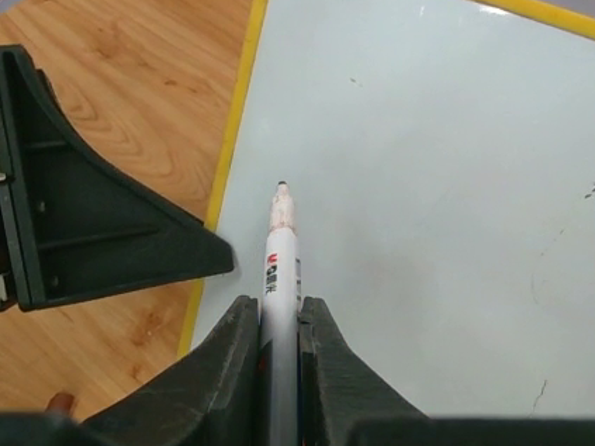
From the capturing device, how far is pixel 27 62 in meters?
0.221

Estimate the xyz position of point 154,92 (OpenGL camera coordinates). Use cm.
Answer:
(-11.7, 10.7, -50.0)

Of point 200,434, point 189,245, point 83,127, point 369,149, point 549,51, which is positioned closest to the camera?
point 200,434

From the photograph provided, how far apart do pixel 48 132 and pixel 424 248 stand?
15.0cm

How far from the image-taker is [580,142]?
20.2 cm

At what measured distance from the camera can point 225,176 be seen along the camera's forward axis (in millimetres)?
255

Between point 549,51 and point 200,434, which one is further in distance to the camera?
point 549,51

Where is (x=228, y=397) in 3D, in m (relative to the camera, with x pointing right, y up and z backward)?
(-0.010, -0.025, -0.087)

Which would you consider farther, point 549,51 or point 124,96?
point 124,96

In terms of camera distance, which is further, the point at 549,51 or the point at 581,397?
the point at 581,397

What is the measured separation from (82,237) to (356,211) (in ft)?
0.350

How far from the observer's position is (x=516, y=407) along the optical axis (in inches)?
9.79

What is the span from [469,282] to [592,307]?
0.045 meters

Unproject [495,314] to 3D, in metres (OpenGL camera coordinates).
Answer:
(0.078, -0.036, -0.236)

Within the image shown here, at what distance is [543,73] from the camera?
0.198m

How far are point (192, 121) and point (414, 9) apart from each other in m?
0.305

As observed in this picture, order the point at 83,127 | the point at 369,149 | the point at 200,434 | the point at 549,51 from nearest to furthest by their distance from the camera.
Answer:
the point at 200,434 → the point at 549,51 → the point at 369,149 → the point at 83,127

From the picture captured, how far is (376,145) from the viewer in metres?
0.227

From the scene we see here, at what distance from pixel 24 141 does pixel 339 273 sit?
132mm

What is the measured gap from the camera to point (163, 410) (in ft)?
0.262

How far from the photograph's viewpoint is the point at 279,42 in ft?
0.739

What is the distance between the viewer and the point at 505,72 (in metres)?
0.202

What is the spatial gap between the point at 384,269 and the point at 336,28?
9.5cm
